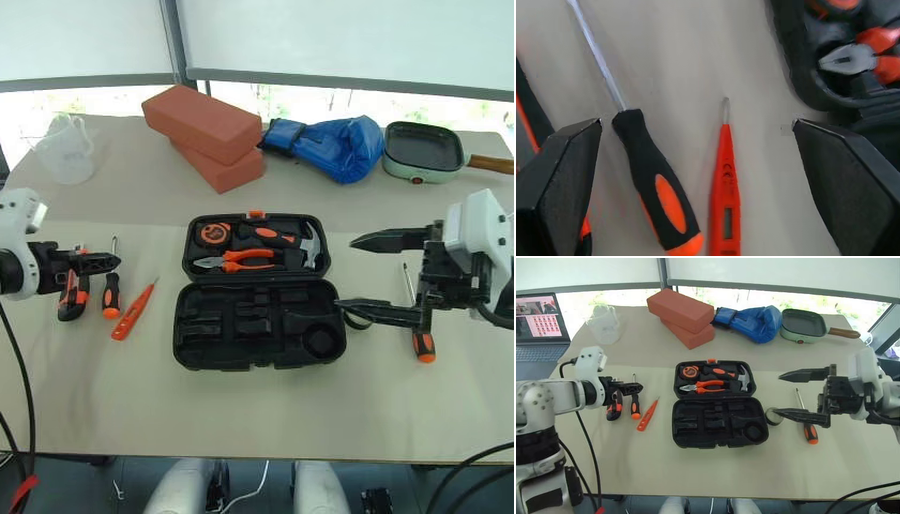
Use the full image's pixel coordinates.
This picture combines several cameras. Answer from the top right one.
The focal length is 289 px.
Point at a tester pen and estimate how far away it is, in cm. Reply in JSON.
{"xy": [723, 193], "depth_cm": 17.5}
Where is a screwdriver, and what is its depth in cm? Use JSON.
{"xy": [636, 142], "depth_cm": 16.6}
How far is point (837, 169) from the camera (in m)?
0.077
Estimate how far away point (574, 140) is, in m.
0.078
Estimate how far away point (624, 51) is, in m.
0.191
